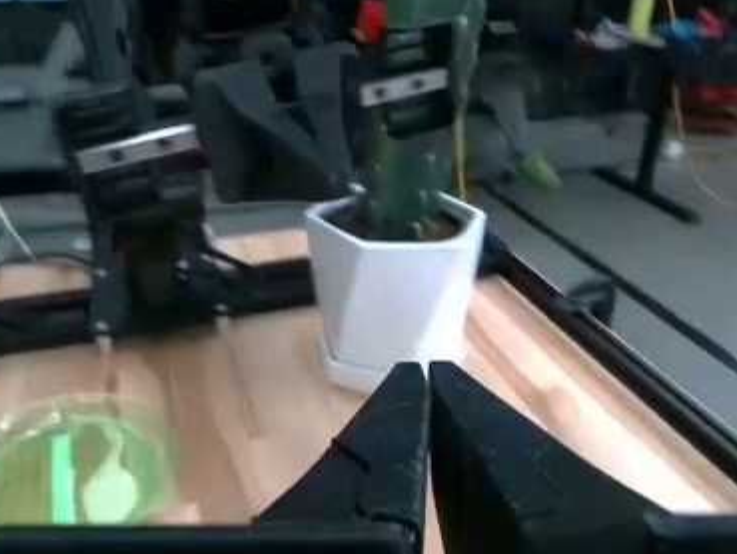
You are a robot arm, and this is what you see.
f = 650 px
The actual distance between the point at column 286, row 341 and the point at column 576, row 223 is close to 2.734 m.
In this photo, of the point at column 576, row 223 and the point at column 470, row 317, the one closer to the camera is the point at column 470, row 317.
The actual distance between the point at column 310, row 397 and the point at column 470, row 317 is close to 0.195 m.
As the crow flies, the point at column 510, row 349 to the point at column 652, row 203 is 3.076 m.
